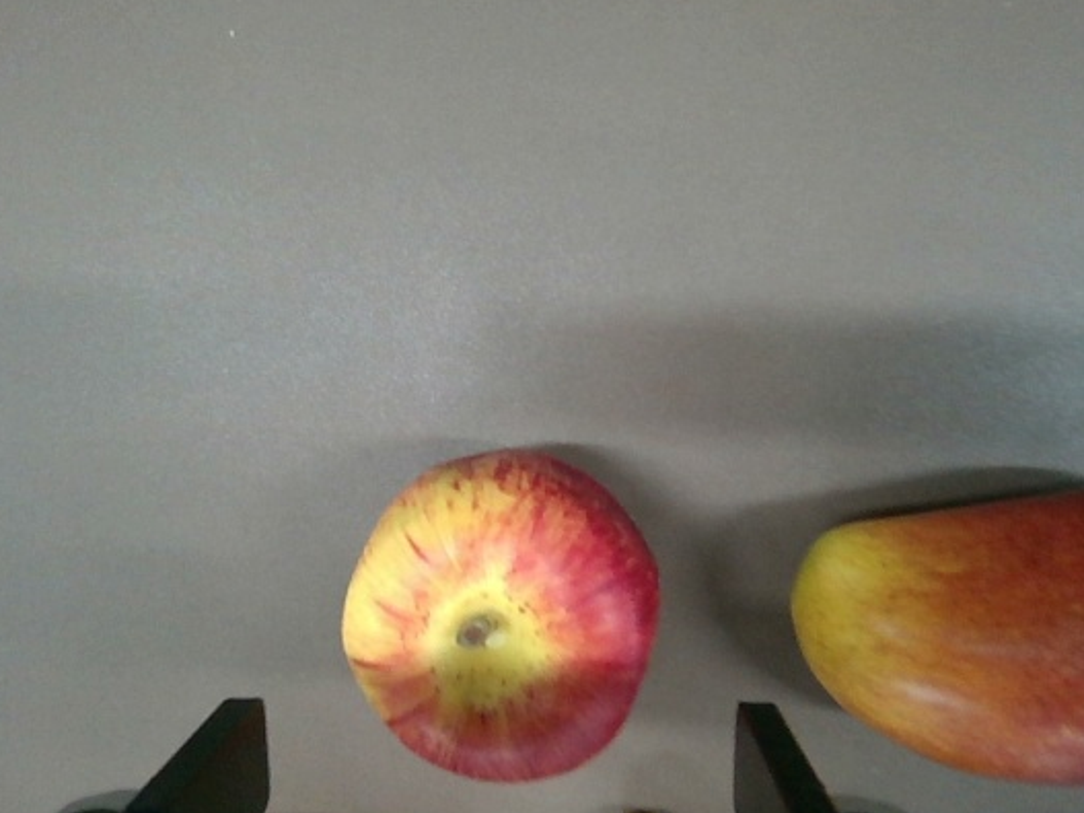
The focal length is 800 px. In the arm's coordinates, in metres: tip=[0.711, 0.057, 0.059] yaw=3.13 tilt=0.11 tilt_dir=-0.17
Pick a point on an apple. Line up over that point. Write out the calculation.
Apple: pixel (498, 616)
Going straight down, the gripper lands at: (502, 749)
Offset right in the picture ≈ 0.000 m
Offset up in the picture ≈ 0.027 m
Picture right, in the arm's axes = (cos(yaw), sin(yaw)) = (cos(3.13), sin(3.13)) = (-1.000, 0.012)
Picture up, in the arm's axes = (-sin(yaw), cos(yaw)) = (-0.012, -1.000)
Move = offset right × picture right + offset up × picture up = 0.000 × (-1.000, 0.012) + 0.027 × (-0.012, -1.000) = (0.000, -0.027) m
Goal = tip + move = (0.711, 0.057) + (0.000, -0.027) = (0.711, 0.030) m
Length of the move = √(0.000² + (-0.027)²) = 0.027 m
Lined up before the move (within 0.02 m)? 0.027 ≥ 0.02, so no
